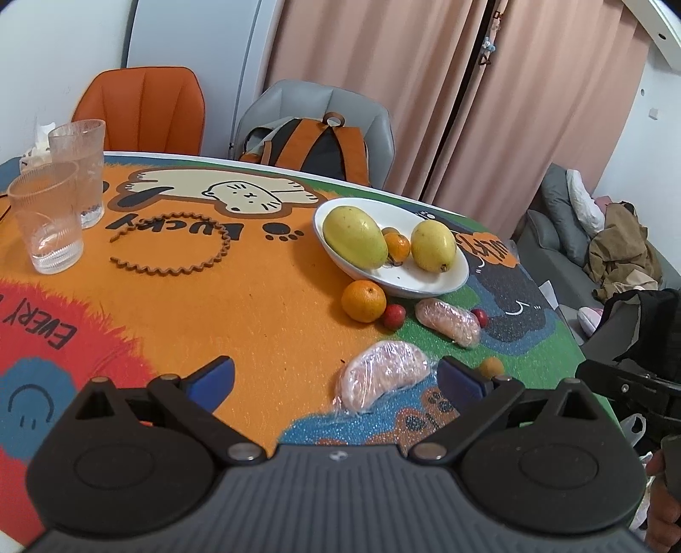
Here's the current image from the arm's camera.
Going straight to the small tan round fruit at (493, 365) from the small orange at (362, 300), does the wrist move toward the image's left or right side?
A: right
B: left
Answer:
A: right
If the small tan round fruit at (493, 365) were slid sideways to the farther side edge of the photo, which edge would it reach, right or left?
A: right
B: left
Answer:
B: left
